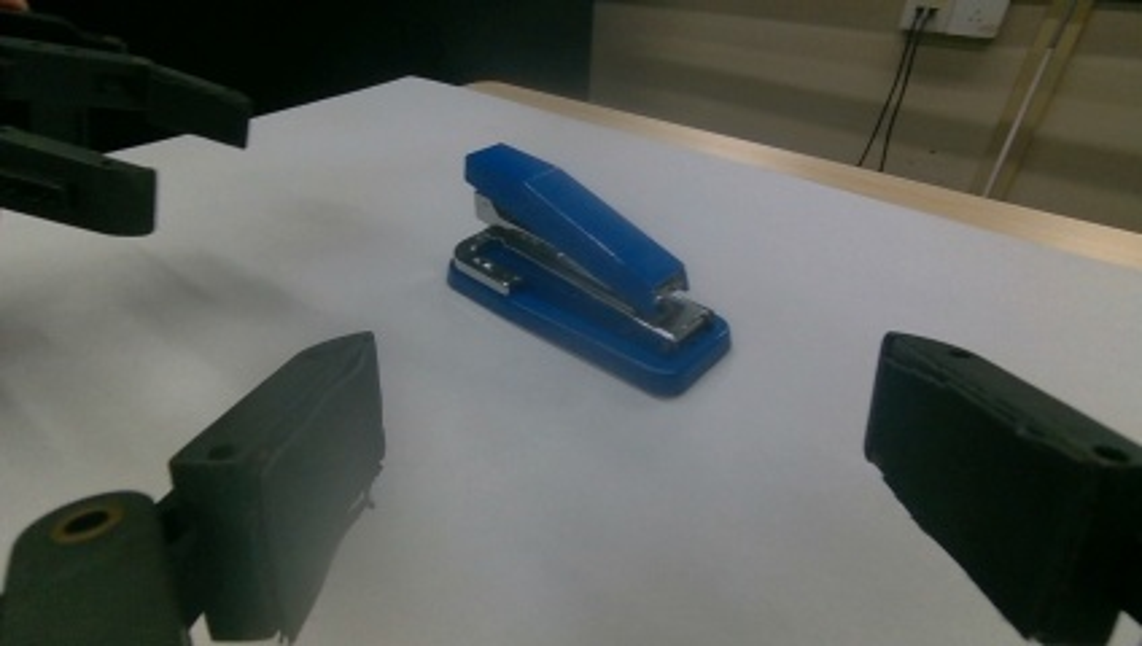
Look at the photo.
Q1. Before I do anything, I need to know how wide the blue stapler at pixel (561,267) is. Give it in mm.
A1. approximately 58 millimetres

